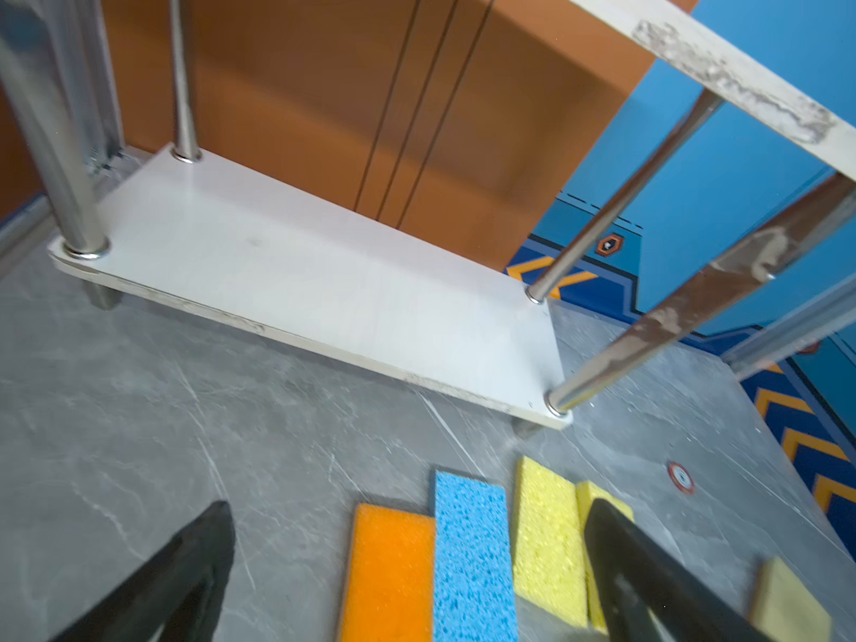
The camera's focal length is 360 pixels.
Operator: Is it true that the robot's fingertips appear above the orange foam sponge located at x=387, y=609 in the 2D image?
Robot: yes
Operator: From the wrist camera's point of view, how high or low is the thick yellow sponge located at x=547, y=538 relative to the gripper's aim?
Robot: 25.1 cm down
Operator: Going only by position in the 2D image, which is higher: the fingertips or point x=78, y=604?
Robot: the fingertips
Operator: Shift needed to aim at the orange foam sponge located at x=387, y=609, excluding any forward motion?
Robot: 1.6 cm left and 21.2 cm down
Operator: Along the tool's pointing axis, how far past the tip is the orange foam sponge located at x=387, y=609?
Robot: 8.5 cm
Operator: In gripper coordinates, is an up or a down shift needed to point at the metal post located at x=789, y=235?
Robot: up
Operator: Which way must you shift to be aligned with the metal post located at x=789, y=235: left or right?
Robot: right
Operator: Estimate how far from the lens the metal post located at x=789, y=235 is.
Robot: 23.2 cm
